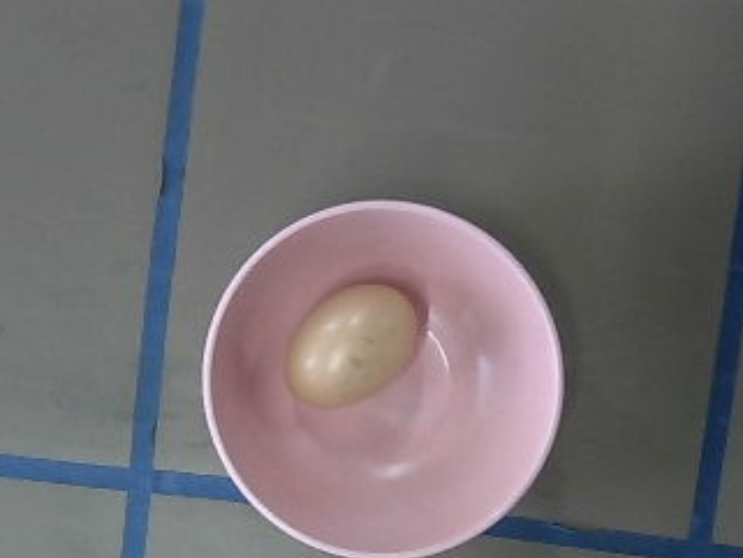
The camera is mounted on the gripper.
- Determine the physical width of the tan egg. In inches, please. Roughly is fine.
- 2 in.
